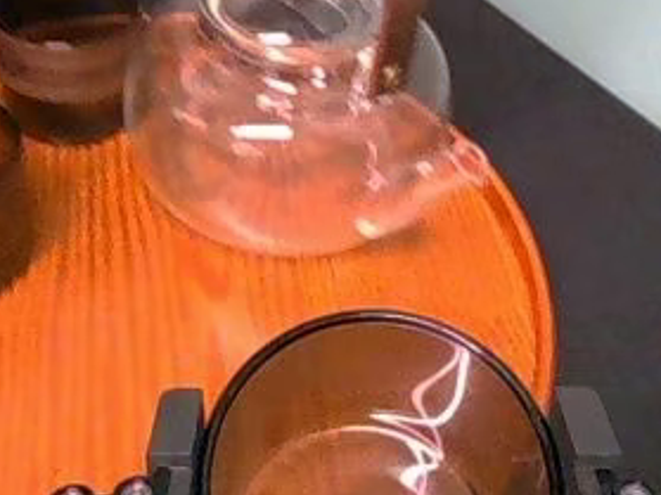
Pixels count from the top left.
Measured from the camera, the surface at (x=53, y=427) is 34 centimetres away.
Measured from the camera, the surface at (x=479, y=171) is 33 centimetres away.
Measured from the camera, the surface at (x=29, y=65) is 40 centimetres away.
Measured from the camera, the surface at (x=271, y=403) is 20 centimetres away.
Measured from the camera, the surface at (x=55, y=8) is 44 centimetres away.
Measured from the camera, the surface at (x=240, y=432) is 19 centimetres away.
